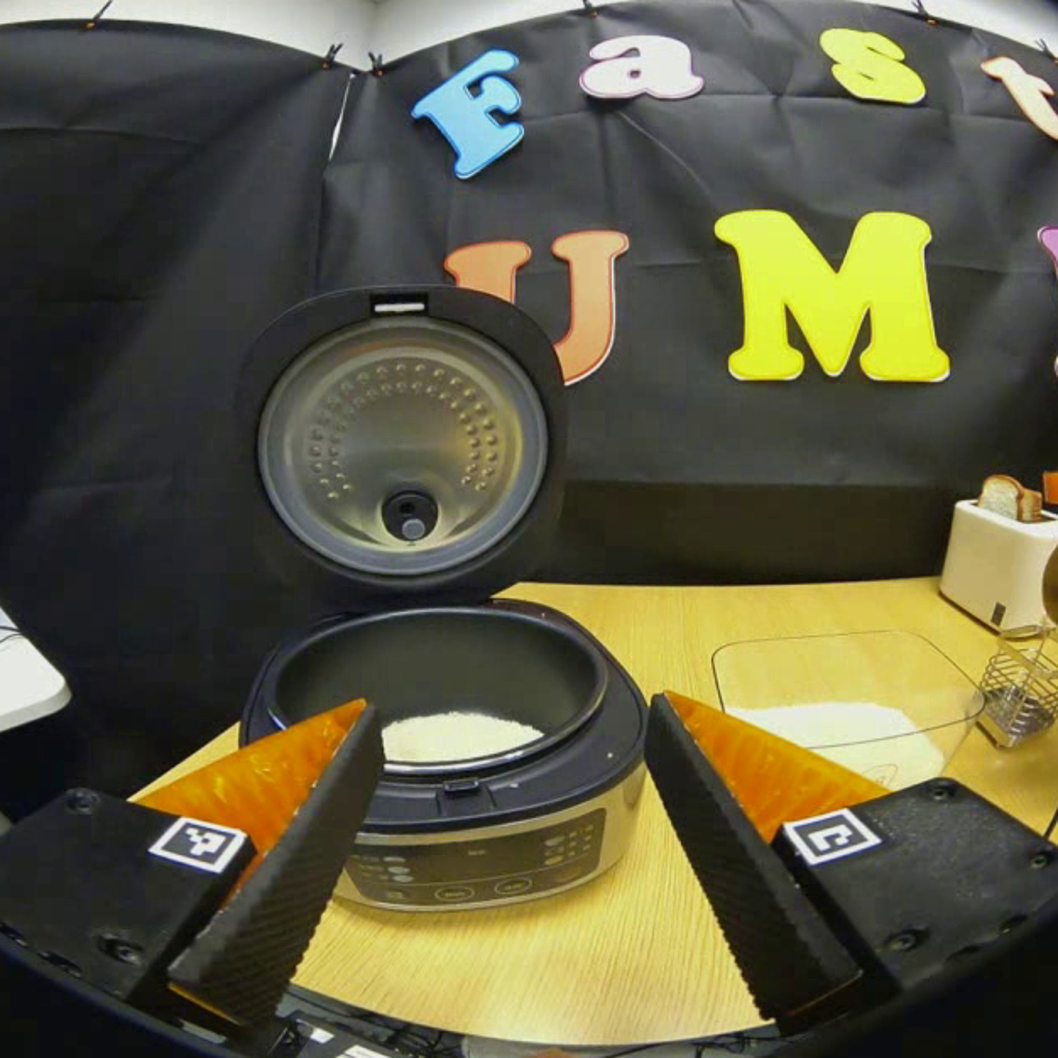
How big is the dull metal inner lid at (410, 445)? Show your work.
Real size: about 19.3 cm
Edge pixels: (257, 445), (546, 445)
Size in pixels = 546 - 257 = 289 px
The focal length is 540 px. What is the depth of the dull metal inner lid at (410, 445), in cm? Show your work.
Depth = focal length * real size / size in pixels = 540 * 19.3 / 289 = 36.1 cm
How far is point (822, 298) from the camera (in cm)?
60.9
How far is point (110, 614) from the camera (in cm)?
68.9
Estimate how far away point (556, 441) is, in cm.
35.8
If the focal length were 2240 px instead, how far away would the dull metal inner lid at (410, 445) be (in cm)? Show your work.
Depth = focal length * real size / size in pixels = 2240 * 19.3 / 289 = 149.6 cm
